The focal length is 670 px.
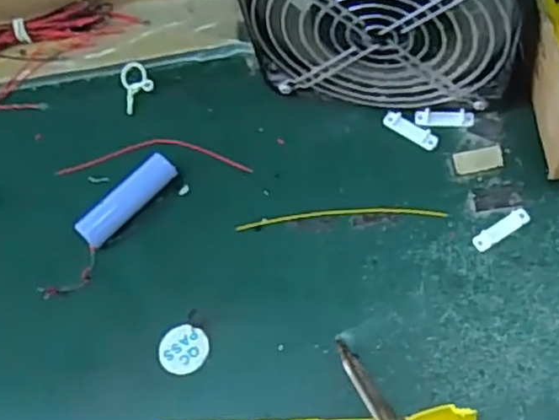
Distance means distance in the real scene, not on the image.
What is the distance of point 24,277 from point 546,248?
1.014 ft

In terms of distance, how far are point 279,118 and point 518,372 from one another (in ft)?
0.711

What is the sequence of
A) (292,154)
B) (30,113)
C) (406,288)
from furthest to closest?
(30,113), (292,154), (406,288)

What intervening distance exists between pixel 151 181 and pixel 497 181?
211 mm

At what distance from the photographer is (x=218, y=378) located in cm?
38.4

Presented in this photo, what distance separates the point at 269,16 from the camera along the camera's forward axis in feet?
1.213

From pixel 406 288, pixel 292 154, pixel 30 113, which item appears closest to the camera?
pixel 406 288

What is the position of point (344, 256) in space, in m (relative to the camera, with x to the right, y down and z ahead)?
(0.041, 0.028, 0.398)

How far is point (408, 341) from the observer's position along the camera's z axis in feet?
1.224

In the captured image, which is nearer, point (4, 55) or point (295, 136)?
point (295, 136)

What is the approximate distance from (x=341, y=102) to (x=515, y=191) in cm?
12.6

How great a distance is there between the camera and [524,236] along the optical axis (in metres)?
0.384

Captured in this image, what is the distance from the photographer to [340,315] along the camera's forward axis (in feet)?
1.261

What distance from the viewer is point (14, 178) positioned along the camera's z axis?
457mm

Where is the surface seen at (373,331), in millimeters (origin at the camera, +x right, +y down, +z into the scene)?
(55, 69, 377)

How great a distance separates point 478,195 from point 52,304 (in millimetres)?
260

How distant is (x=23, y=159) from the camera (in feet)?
1.510

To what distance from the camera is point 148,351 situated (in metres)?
0.394

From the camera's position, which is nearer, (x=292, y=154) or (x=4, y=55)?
(x=292, y=154)

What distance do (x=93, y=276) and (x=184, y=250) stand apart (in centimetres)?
5.5

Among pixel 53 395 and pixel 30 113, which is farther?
pixel 30 113

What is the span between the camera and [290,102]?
1.459ft

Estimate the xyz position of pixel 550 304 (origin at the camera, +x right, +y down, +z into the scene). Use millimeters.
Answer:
(156, 54, 366)
